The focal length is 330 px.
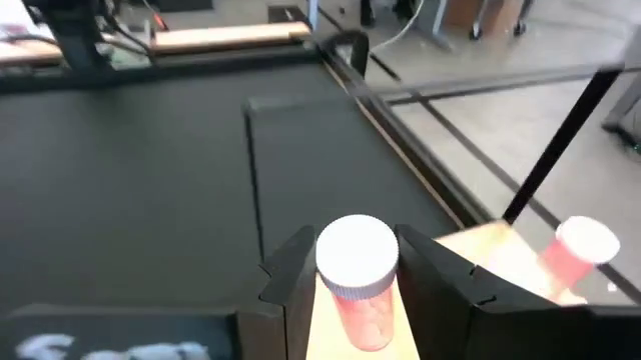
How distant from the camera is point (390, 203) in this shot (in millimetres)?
335

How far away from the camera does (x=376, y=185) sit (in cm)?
35.2

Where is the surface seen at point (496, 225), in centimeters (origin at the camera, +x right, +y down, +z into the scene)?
(14.2, 3.6, 26.2)

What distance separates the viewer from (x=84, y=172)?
33.8 cm

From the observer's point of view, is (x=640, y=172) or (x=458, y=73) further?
(x=458, y=73)

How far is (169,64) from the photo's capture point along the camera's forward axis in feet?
1.59

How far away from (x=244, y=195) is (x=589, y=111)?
0.925 feet

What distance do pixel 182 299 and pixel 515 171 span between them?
1882mm

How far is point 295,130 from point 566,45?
3.84 metres

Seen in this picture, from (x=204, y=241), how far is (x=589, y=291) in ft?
5.01

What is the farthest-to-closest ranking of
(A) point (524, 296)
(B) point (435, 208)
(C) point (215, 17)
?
(C) point (215, 17), (B) point (435, 208), (A) point (524, 296)

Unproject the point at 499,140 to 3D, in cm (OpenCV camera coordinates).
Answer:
(106.6, -24.8, 192.8)

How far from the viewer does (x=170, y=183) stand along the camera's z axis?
0.34 metres

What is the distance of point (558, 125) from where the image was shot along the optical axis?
6.908 feet

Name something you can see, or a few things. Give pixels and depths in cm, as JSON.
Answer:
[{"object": "white cap", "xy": [357, 262], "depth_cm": 9.5}]

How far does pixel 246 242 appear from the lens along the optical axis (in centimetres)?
29.1

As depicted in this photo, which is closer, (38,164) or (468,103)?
(38,164)

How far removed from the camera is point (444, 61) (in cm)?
264.9
